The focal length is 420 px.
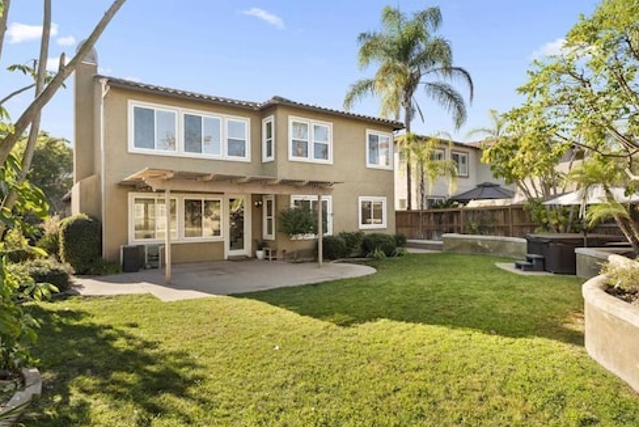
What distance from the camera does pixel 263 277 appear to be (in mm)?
11667

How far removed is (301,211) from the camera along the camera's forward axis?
15.4m

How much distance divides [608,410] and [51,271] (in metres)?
10.1

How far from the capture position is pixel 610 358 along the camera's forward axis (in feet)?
15.0

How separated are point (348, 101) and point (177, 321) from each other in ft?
62.0

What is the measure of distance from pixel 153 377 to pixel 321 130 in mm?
13769

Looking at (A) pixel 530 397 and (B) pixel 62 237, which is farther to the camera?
(B) pixel 62 237

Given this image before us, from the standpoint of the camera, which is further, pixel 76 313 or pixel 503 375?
pixel 76 313

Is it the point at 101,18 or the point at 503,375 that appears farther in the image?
the point at 503,375

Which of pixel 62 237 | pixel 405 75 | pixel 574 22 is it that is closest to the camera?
pixel 574 22

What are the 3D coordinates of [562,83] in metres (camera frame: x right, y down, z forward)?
(3.63, -1.95, 6.43)

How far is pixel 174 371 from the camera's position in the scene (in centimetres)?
466

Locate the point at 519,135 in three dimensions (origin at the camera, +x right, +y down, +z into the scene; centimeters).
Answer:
(328, -128, 701)

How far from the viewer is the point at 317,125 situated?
16912mm

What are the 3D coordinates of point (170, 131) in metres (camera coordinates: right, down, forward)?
(-5.06, -2.77, 14.30)

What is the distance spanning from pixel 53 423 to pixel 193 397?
45.6 inches

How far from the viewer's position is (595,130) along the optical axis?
246 inches

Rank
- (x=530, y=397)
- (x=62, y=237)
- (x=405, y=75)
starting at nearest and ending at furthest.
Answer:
(x=530, y=397) → (x=62, y=237) → (x=405, y=75)

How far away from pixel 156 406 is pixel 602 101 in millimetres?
6795

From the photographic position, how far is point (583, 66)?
6.23m

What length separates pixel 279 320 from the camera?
22.5 feet

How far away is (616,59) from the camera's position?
607cm

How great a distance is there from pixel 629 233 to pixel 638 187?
332 centimetres
